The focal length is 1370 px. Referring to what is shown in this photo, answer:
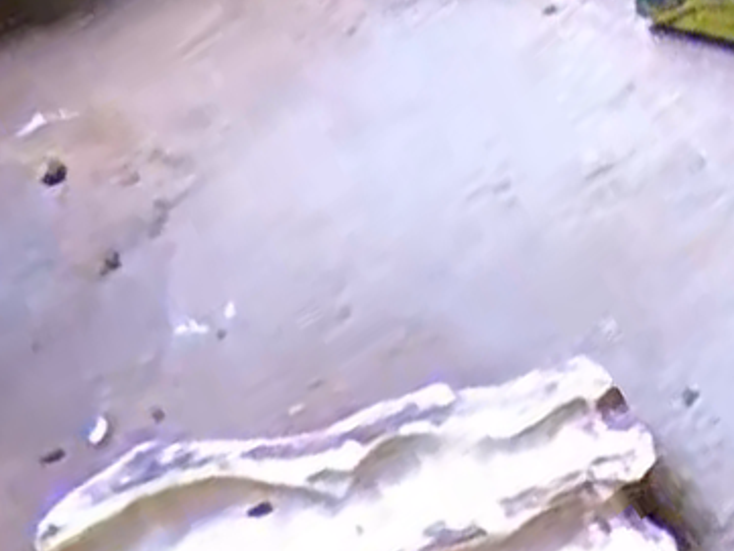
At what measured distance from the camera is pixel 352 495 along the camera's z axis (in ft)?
2.725

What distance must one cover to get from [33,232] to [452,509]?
40.8 cm

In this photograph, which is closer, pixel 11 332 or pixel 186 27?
pixel 11 332

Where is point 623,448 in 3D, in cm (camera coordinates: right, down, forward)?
(15.3, 10.4, 81.5)

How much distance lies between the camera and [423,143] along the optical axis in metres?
1.064

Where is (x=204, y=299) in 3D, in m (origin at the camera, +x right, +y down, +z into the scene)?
(-0.122, 0.018, 1.048)

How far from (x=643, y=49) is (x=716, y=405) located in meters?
0.323

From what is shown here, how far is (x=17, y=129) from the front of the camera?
106.4 cm

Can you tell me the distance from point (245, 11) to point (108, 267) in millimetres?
253

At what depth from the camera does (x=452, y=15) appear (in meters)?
1.170

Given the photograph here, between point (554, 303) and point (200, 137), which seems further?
point (200, 137)

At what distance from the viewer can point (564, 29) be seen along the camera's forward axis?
111.9cm

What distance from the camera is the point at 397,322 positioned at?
0.955 meters

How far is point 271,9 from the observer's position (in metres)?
1.145

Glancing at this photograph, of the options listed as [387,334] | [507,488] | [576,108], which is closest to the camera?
[507,488]

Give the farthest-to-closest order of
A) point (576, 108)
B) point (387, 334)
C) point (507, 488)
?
point (576, 108)
point (387, 334)
point (507, 488)

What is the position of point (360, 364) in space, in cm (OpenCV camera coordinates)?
(-0.4, 6.1, 93.7)

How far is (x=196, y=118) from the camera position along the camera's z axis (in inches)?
42.53

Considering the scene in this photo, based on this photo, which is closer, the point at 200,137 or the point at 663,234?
the point at 663,234

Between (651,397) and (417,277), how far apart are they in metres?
0.185

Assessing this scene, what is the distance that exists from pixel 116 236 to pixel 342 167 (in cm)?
17.8

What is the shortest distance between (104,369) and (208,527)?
0.869 feet

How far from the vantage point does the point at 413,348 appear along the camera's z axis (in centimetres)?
94.0
